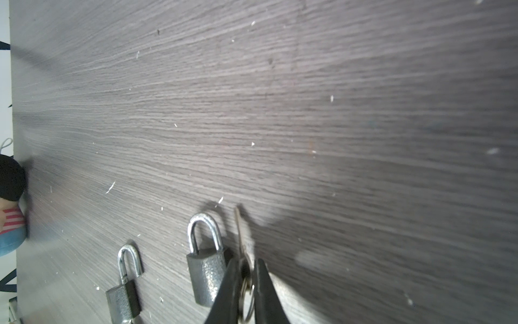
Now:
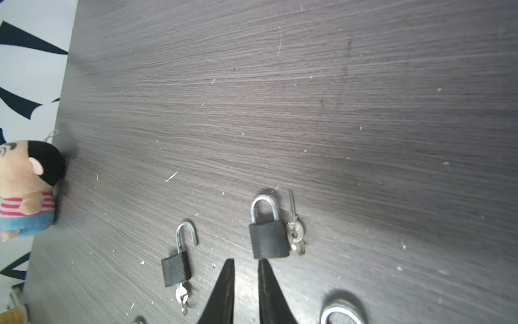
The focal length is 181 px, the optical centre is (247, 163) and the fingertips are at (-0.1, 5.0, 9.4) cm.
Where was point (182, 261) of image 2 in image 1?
[127, 295]
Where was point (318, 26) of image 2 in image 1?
out of view
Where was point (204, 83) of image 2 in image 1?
[129, 59]
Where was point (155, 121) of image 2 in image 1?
[88, 118]
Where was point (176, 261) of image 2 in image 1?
[119, 295]
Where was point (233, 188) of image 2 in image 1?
[172, 201]
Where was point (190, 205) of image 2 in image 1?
[132, 224]
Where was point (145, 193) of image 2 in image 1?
[90, 208]
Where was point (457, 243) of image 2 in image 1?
[512, 306]
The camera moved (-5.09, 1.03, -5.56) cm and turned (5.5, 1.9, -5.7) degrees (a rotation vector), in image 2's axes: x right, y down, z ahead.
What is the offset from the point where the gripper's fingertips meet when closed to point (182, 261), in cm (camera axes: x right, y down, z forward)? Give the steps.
Match in image 1: (127, 295)
Lens distortion: small
Without the rotation = (127, 295) rotated by (-5.5, -1.9, 5.7) degrees = (93, 313)
Shift in x = 93 − 182 = -89 px
Pixels from centre = 93 − 247 = -154 px
Depth = (focal length × move right − pixels from centre × move ahead) / shift = (181 × (-5.09) − (-154) × (-5.56)) / (-89) = (-921.29 − 856.24) / (-89) = -1777.53 / (-89) = 20.0 cm
Right of the camera ≈ -7.1 cm
Down from the camera ≈ 10.1 cm
From the fingertips = (right, down, depth) − fingertips = (-7.1, 10.1, 20.0) − (-0.1, 5.0, 9.4) = (-7.0, 5.1, 10.6) cm
Between the fingers? no
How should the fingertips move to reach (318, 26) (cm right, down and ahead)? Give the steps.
Match in image 1: out of view, so can't triangulate
Estimated depth ≈ 16.6 cm
Right of the camera ≈ 6.5 cm
Down from the camera ≈ -11.9 cm
From the fingertips = (right, down, depth) − fingertips = (6.5, -11.9, 16.6) − (-0.1, 5.0, 9.4) = (6.6, -16.9, 7.2) cm
Between the fingers? no
